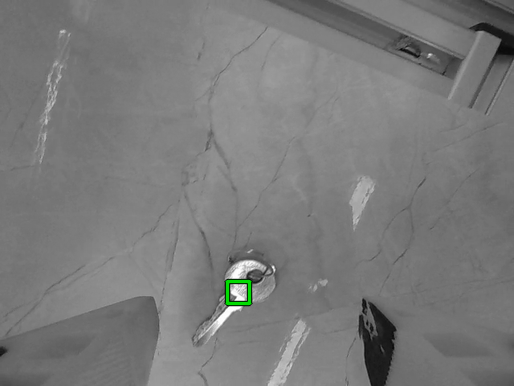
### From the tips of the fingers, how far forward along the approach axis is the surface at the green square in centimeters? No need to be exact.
2 centimeters or so.

